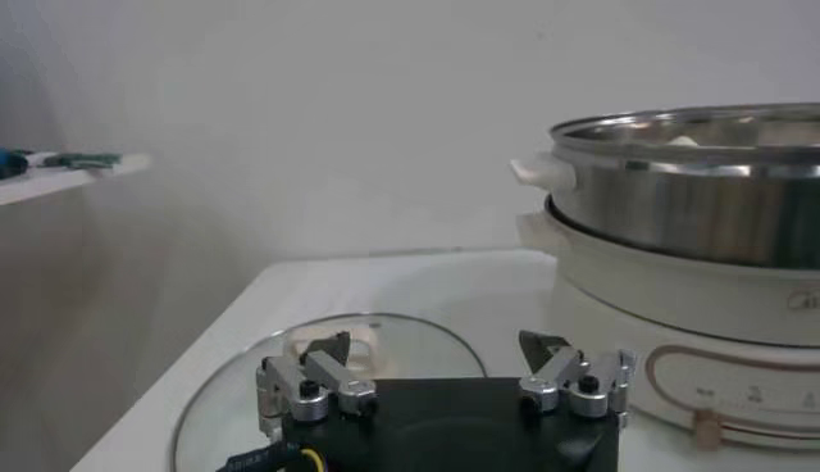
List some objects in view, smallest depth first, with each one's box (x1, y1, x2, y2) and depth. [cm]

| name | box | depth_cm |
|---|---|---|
| stainless steel steamer pot | [511, 104, 820, 269] | 24.5 |
| white electric cooker | [511, 104, 820, 449] | 26.8 |
| glass pot lid | [170, 313, 486, 472] | 37.6 |

